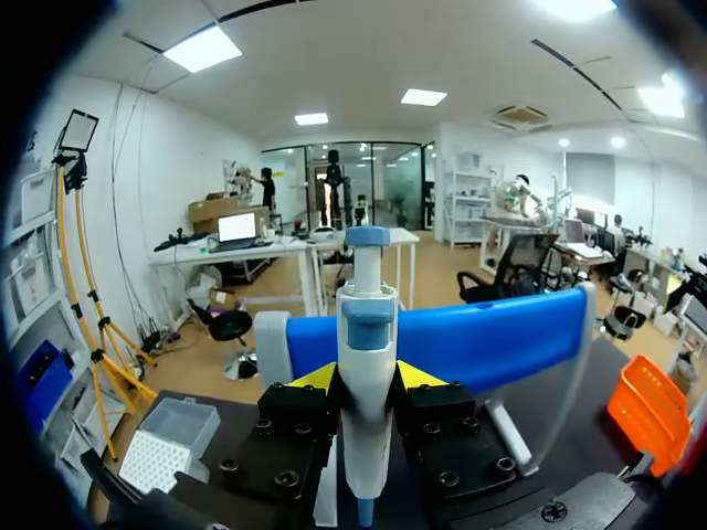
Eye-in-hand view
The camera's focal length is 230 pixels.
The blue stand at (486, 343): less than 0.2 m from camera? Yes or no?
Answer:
Yes
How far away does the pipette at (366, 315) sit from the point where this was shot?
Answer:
0.09 m
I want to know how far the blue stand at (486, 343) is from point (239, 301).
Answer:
2.14 m
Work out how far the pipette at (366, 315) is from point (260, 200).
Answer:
5.52 m
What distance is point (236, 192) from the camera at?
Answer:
3.68 m
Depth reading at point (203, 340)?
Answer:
1.67 m
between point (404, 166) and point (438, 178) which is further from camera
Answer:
Point (404, 166)
